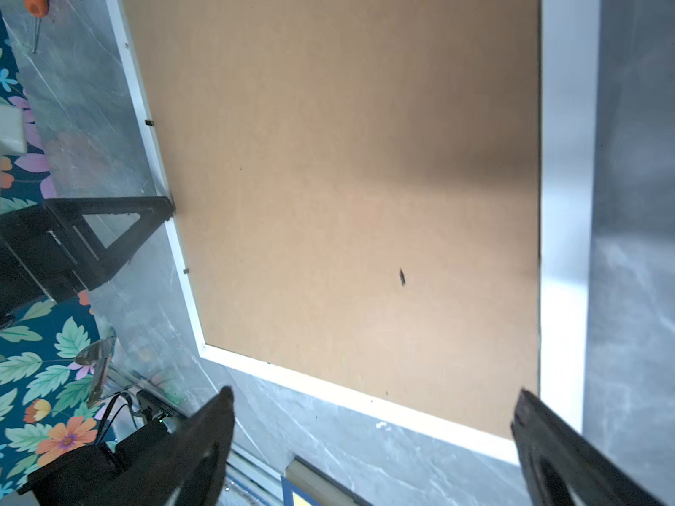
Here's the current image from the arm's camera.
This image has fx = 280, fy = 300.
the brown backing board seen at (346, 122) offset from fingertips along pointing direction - 122 mm
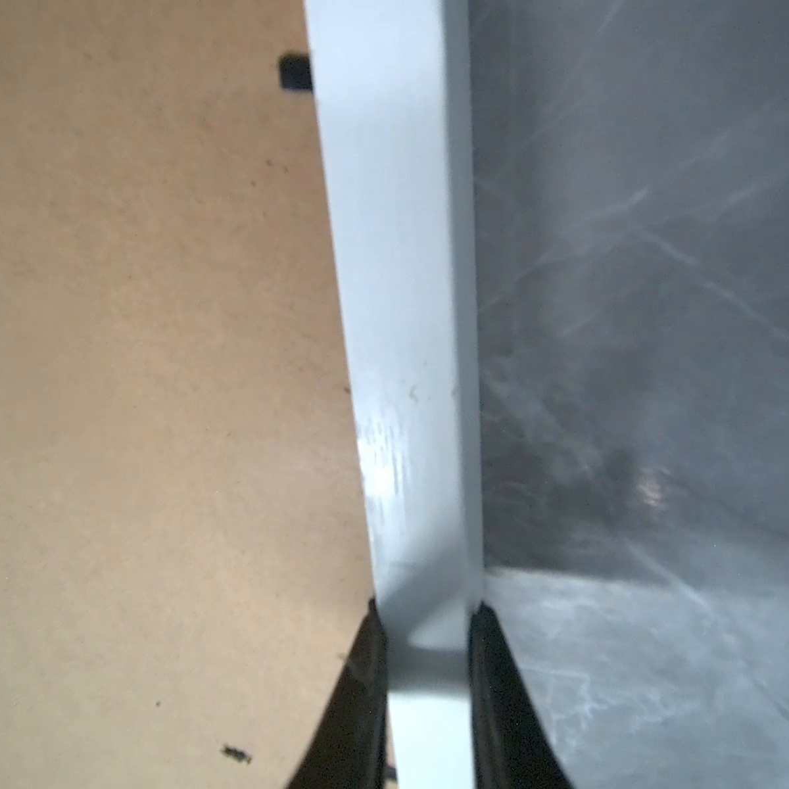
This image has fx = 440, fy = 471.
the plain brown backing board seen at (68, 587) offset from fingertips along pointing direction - 30 mm
